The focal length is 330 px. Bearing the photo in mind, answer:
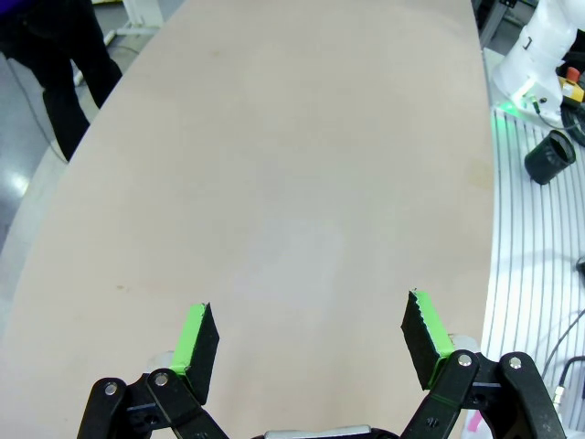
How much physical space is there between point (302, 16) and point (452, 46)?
0.291 metres

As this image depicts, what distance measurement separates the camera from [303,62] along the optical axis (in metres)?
0.484

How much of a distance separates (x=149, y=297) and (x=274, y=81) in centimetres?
34.8

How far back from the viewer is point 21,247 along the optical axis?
50.23 inches

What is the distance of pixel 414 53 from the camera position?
1.655 ft

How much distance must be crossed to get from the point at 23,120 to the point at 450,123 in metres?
2.315

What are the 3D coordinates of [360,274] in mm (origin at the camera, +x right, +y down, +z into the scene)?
(77, 57, 367)

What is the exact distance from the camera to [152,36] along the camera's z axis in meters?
1.782

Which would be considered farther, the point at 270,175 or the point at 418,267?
the point at 270,175

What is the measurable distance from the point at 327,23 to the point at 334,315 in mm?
497

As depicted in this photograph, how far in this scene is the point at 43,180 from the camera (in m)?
1.404

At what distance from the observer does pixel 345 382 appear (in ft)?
1.060

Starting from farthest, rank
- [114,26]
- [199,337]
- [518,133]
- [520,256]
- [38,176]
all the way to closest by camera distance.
[114,26] → [38,176] → [518,133] → [520,256] → [199,337]

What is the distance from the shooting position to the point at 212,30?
515 mm

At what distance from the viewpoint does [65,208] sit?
1.277ft

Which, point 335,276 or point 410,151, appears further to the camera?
point 410,151

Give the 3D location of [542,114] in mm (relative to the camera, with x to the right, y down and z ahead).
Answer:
(656, -287, 659)

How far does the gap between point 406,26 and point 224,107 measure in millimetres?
392

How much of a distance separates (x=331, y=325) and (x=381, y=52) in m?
0.444

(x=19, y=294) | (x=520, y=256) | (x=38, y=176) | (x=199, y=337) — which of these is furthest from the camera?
(x=38, y=176)

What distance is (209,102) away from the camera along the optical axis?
0.451m

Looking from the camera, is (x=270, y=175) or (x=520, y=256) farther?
(x=520, y=256)

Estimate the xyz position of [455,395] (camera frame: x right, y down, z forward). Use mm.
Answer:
(44, 46, 74)
